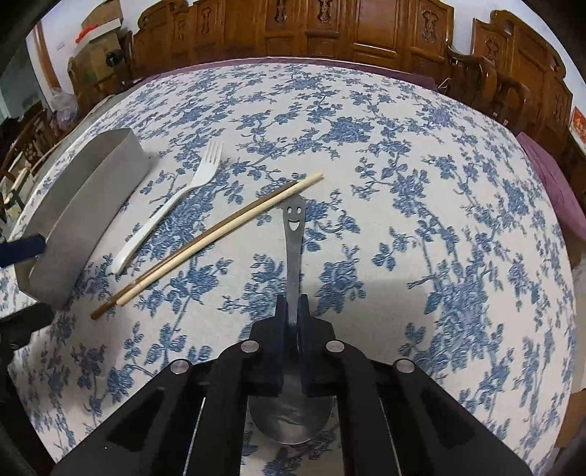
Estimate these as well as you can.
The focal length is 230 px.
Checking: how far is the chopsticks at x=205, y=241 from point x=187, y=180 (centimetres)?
About 8.2 centimetres apart.
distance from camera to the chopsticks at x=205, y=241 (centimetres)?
I'd estimate 15.3 centimetres.
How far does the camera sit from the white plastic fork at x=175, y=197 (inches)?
Approximately 6.8 inches.
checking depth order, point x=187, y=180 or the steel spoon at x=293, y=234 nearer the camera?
That would be the steel spoon at x=293, y=234.
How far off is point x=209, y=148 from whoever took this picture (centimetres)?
Estimated at 21.3 centimetres.
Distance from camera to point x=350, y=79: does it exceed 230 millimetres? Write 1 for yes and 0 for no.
1
